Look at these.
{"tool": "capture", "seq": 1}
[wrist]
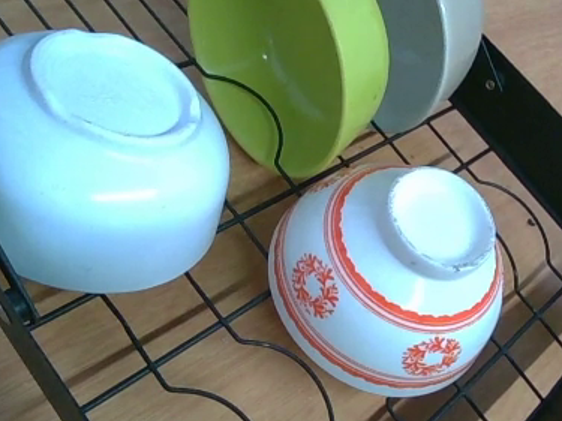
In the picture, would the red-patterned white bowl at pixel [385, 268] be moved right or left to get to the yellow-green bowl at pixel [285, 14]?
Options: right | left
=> left
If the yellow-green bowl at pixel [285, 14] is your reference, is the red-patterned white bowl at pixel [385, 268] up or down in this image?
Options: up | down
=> down
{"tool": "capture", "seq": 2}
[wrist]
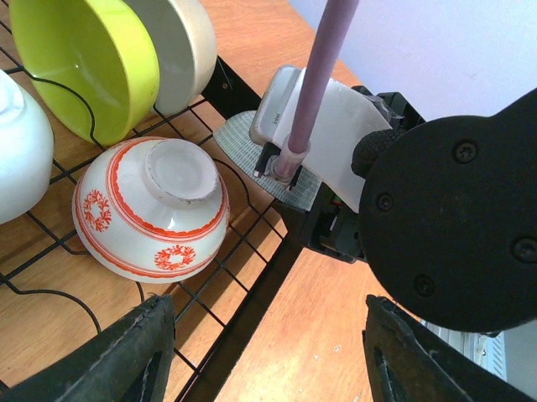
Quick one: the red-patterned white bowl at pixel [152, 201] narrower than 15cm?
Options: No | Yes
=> Yes
